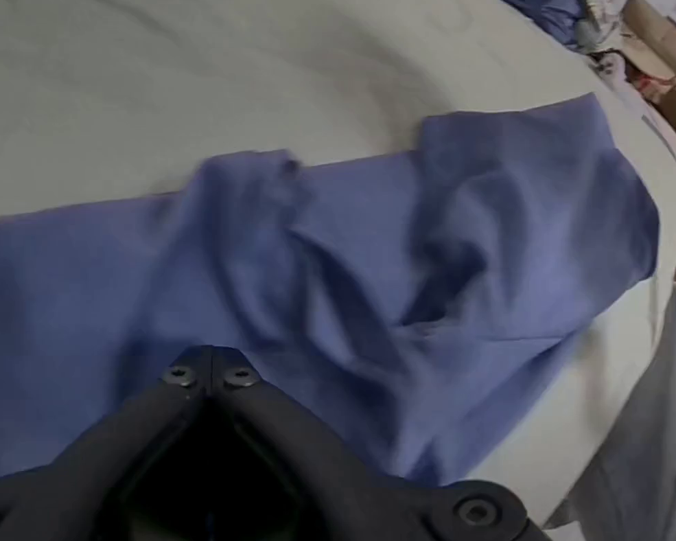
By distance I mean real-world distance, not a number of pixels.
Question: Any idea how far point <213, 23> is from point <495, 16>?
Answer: 48.6 cm

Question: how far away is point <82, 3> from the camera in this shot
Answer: 20.1 cm

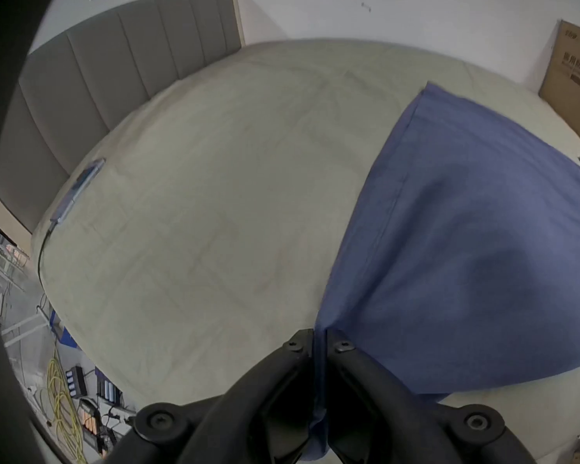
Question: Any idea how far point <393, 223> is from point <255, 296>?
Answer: 10.9 cm

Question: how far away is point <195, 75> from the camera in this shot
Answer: 55.3 cm

